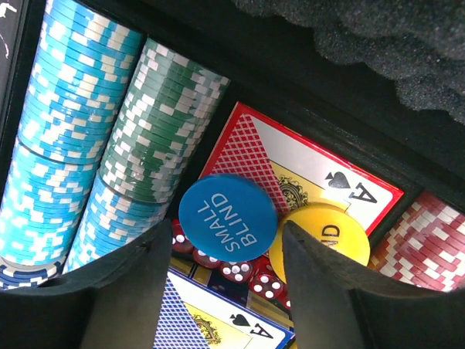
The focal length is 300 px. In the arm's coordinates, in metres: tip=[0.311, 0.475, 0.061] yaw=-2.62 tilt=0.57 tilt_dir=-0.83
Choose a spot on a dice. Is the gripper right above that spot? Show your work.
Dice: pixel (236, 272)
Going straight down, the gripper lands at: (225, 228)
Offset right in the picture ≈ 0.004 m
Offset up in the picture ≈ -0.033 m
Picture right, in the arm's axes = (cos(yaw), sin(yaw)) = (cos(-2.62), sin(-2.62)) = (-0.867, -0.498)
Picture up, in the arm's axes = (-sin(yaw), cos(yaw)) = (0.498, -0.867)
Move = offset right · picture right + offset up · picture up = 0.004 · (-0.867, -0.498) + (-0.033) · (0.498, -0.867) = (-0.020, 0.027) m
Goal = tip + move = (0.311, 0.475) + (-0.020, 0.027) = (0.291, 0.502) m
Distance to move = √((-0.020)² + 0.027²) = 0.034 m
Lined up (within 0.02 m)? 0.034 ≥ 0.02, so no
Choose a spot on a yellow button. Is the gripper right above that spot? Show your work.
Yellow button: pixel (329, 224)
Going straight down, the gripper lands at: (225, 228)
Offset right in the picture ≈ 0.051 m
Offset up in the picture ≈ 0.002 m
Picture right, in the arm's axes = (cos(yaw), sin(yaw)) = (cos(-2.62), sin(-2.62)) = (-0.867, -0.498)
Picture up, in the arm's axes = (-sin(yaw), cos(yaw)) = (0.498, -0.867)
Move = offset right · picture right + offset up · picture up = 0.051 · (-0.867, -0.498) + 0.002 · (0.498, -0.867) = (-0.043, -0.027) m
Goal = tip + move = (0.311, 0.475) + (-0.043, -0.027) = (0.268, 0.448) m
Distance to move = √((-0.043)² + (-0.027)²) = 0.051 m
Lined up (within 0.02 m)? 0.051 ≥ 0.02, so no
